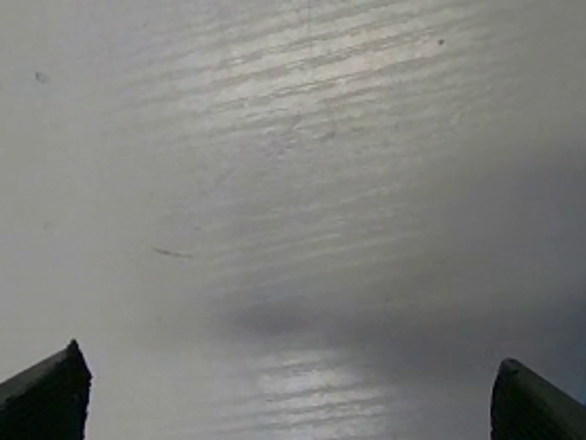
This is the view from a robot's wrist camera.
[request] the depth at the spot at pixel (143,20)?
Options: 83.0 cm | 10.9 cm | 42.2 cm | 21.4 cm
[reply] 21.4 cm
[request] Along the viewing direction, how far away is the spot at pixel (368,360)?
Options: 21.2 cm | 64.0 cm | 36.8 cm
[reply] 21.2 cm
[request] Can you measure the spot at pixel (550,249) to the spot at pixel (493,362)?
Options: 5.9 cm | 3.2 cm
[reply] 3.2 cm
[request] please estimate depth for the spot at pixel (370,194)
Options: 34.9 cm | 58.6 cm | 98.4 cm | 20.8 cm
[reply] 20.8 cm
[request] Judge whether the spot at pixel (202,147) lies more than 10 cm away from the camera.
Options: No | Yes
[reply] Yes
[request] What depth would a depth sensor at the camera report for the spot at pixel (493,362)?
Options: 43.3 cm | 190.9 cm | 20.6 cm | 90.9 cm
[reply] 20.6 cm
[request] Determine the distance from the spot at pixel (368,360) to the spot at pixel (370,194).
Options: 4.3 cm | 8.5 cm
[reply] 4.3 cm
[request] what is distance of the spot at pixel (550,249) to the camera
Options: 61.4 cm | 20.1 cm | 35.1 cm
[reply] 20.1 cm
